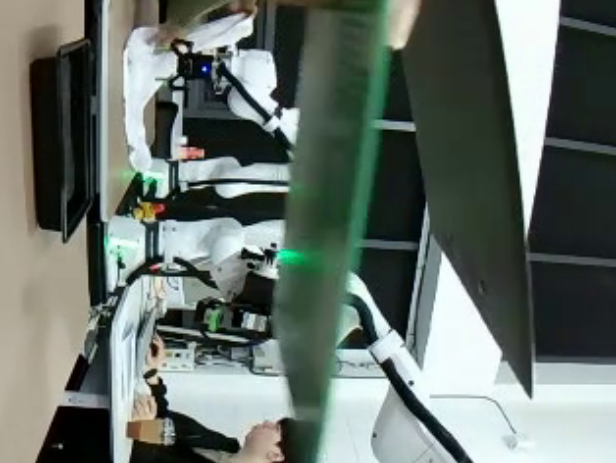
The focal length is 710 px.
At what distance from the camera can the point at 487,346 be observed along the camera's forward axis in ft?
17.206

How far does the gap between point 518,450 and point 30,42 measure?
15.670 feet

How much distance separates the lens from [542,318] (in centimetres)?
557.0

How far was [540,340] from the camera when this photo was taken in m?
5.633

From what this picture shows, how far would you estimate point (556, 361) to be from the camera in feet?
18.654

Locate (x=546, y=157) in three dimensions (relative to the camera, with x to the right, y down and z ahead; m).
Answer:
(1.771, -0.567, 5.085)

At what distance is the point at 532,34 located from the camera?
4525 millimetres

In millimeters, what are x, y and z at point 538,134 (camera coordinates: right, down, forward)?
(1610, -695, 4781)

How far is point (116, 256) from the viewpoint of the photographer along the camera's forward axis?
1.875m

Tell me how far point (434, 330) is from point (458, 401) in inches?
23.58

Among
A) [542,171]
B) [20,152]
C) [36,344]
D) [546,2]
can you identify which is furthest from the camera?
[542,171]

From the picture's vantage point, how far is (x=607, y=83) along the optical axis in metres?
4.921

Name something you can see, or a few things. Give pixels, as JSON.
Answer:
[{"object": "PCB", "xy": [334, 159]}]

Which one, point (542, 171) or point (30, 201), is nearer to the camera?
point (30, 201)

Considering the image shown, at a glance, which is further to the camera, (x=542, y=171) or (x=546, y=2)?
(x=542, y=171)

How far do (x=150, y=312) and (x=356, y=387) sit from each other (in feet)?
9.795

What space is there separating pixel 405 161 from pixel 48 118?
4.593m

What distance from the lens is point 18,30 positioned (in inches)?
21.76
